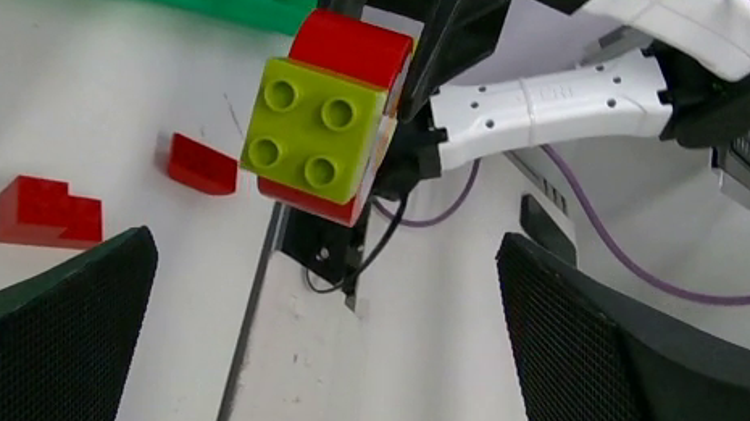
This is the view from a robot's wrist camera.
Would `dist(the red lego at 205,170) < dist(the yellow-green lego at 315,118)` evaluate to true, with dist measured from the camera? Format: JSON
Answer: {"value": "no"}
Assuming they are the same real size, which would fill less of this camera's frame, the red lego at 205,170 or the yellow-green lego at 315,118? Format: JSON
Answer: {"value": "the red lego"}
